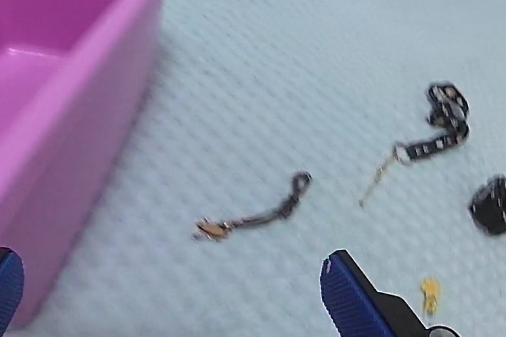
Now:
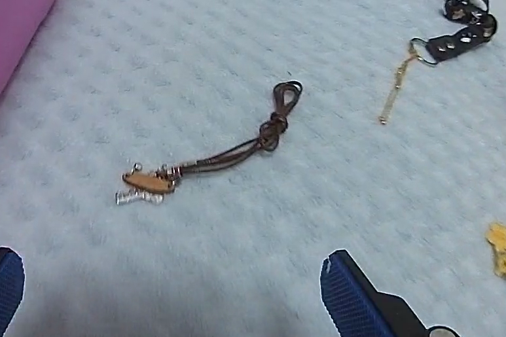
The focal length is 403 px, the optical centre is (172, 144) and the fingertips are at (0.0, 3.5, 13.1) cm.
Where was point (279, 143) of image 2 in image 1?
[292, 213]
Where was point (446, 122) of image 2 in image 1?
[407, 207]
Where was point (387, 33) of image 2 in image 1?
[379, 137]
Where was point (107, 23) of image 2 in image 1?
[186, 115]
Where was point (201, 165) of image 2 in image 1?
[244, 222]
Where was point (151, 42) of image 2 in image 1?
[216, 135]
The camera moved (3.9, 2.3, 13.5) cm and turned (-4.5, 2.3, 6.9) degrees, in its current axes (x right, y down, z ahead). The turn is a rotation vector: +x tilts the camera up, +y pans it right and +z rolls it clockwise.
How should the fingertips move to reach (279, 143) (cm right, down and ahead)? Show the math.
Same point in image 1: (292, 213)
Lens distortion: too large to triangulate
Depth ≈ 21.7 cm
Right of the camera = (x − centre x) × depth ÷ focal length = (279 − 172) × 21.7 ÷ 403 = 5.8 cm
Down from the camera = (y − centre y) × depth ÷ focal length = (143 − 144) × 21.7 ÷ 403 = -0.1 cm
From the fingertips = (right, down, depth) − fingertips = (5.8, -0.1, 21.7) − (0.0, 3.5, 13.1) = (5.8, -3.6, 8.6) cm
Would the fingertips close on that exact spot? no
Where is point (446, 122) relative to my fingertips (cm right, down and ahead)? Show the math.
Same point in image 1: (407, 207)
Lens distortion: noticeable, but triangulation still works here
With the camera's turn undone = (407, 207) rotated by (4.5, -2.3, -6.9) degrees = (388, 147)
Shift in x = 388 − 446 = -58 px
Pixels from centre = 388 − 172 = 216 px
Depth = (focal length × move right − pixels from centre × move ahead) ÷ shift = (403 × 3.9 − 216 × 13.5) ÷ (-58) = (1571.7 − 2916) ÷ (-58) = -1344.3 ÷ (-58) = 23.2 cm
Right of the camera ≈ 18.9 cm
Down from the camera ≈ -1.5 cm
From the fingertips = (right, down, depth) − fingertips = (18.9, -1.5, 23.2) − (0.0, 3.5, 13.1) = (18.9, -5.0, 10.1) cm
Would the fingertips close on that exact spot? no
